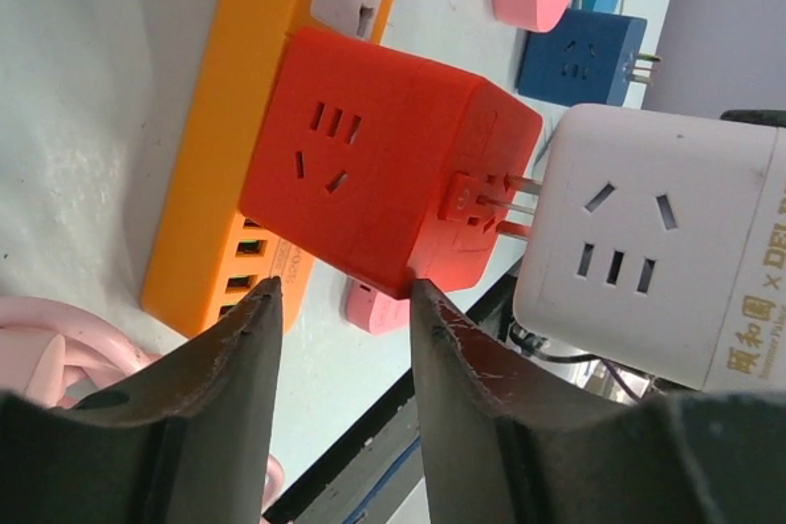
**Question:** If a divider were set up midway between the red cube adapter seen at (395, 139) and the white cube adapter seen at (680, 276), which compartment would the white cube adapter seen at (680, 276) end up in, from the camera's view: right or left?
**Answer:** right

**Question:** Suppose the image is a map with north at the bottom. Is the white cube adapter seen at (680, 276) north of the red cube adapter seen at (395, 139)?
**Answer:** yes

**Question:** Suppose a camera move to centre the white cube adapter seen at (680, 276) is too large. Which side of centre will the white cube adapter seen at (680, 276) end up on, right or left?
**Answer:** left

